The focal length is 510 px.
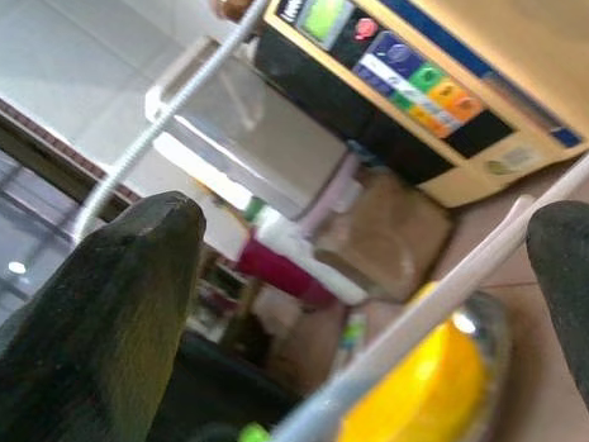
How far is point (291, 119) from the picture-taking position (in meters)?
0.551

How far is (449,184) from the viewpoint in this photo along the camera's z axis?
501 millimetres

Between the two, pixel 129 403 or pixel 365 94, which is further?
pixel 365 94

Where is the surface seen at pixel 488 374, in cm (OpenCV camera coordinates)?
(12.0, 9.5, 30.7)

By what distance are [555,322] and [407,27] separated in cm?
31.7

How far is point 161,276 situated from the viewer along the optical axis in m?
0.081

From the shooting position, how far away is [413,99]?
0.425m

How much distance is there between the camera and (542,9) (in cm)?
34.3

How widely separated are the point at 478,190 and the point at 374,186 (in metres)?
0.105

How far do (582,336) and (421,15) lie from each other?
0.316 meters

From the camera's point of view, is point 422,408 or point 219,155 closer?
point 422,408

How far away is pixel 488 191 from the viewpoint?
47.1 centimetres

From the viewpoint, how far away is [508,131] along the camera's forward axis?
38.7cm

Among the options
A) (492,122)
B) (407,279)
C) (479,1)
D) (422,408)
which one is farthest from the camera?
(407,279)

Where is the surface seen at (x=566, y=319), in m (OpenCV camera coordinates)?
(0.048, 0.017, 0.086)

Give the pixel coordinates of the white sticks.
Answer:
(478, 248)

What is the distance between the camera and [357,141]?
0.535 meters

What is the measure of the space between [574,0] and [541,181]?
15.1cm
